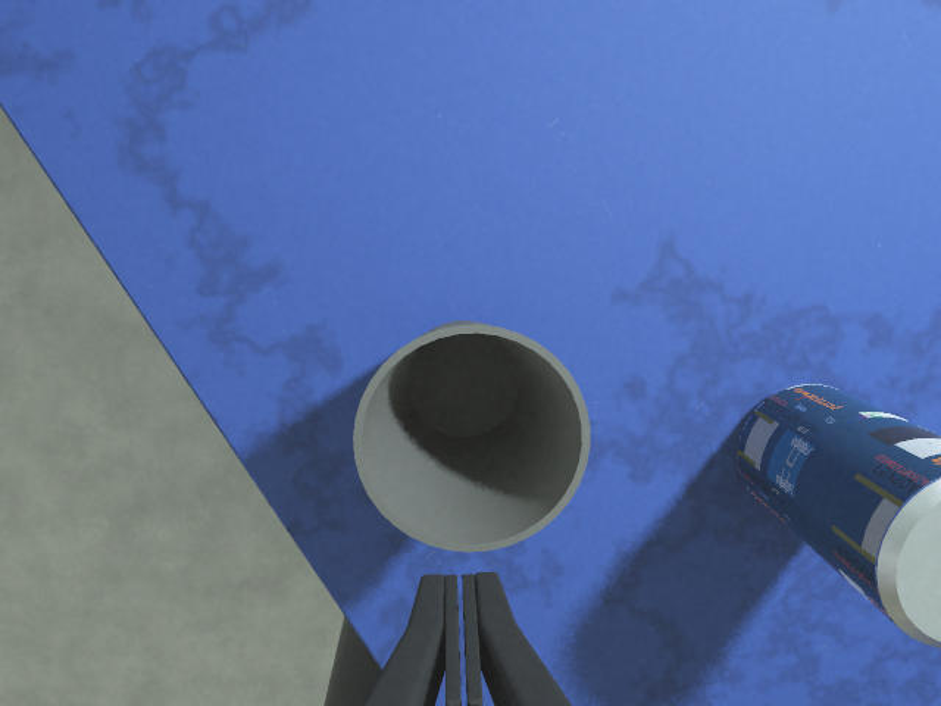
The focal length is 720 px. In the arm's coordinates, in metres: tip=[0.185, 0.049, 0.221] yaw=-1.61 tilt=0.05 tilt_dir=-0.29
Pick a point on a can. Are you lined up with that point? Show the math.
Can: pixel (854, 494)
Where the gripper would land: (446, 367)
Gap right in the picture ≈ 0.144 m
Gap up in the picture ≈ -0.031 m
Picture right, in the arm's axes = (cos(yaw), sin(yaw)) = (cos(-1.61), sin(-1.61)) = (-0.039, -0.999)
Picture up, in the arm's axes = (-sin(yaw), cos(yaw)) = (0.999, -0.039)
Move = gap right * picture right + gap up * picture up = 0.144 * (-0.039, -0.999) + (-0.031) * (0.999, -0.039) = (-0.037, -0.143) m
New position = tip + move = (0.185, 0.049) + (-0.037, -0.143) = (0.148, -0.094) m
Length of the move = sqrt((-0.037)^2 + (-0.143)^2) = 0.148 m
Lined up (within 0.02 m)? 0.148 >= 0.02, so no
